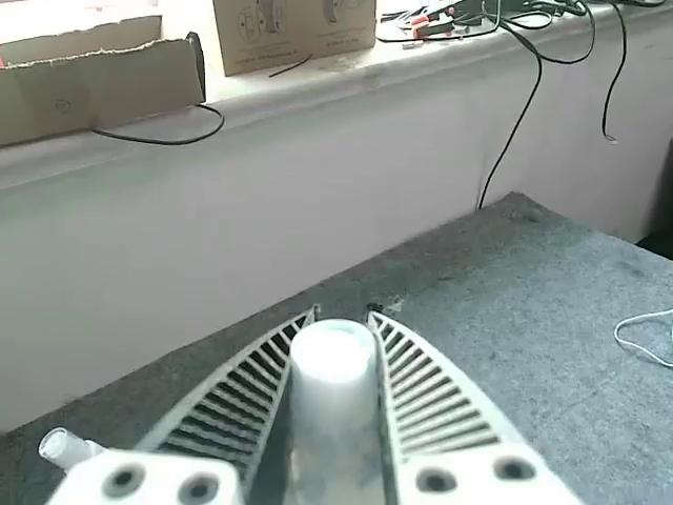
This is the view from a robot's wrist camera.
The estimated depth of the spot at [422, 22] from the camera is 57.1 cm.
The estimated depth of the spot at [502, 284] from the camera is 58.8 cm.
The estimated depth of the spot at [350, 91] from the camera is 49.0 cm.
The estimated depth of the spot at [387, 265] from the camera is 63.8 cm.
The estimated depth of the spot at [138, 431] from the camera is 44.6 cm.
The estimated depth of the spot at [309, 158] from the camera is 51.9 cm.
